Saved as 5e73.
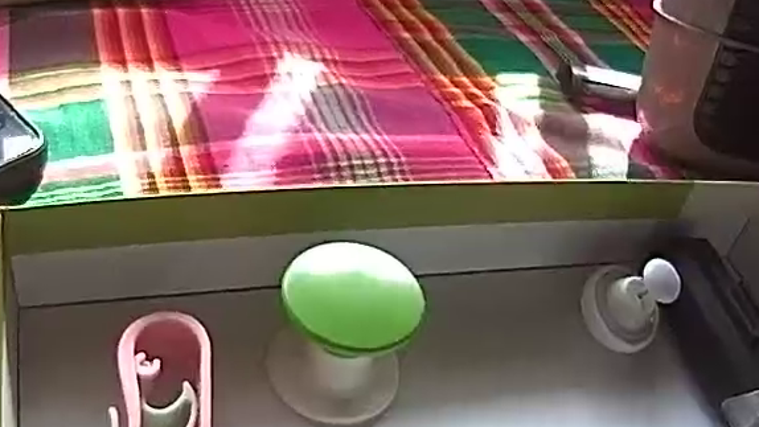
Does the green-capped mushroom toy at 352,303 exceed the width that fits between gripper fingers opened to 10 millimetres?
yes
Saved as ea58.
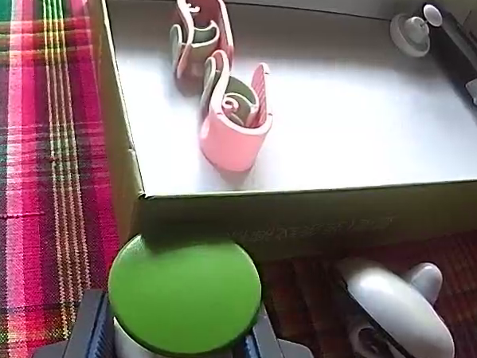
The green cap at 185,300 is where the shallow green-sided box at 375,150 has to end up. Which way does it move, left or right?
left
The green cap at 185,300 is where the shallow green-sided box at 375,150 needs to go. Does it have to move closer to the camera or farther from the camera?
closer
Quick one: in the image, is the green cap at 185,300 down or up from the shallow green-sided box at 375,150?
down
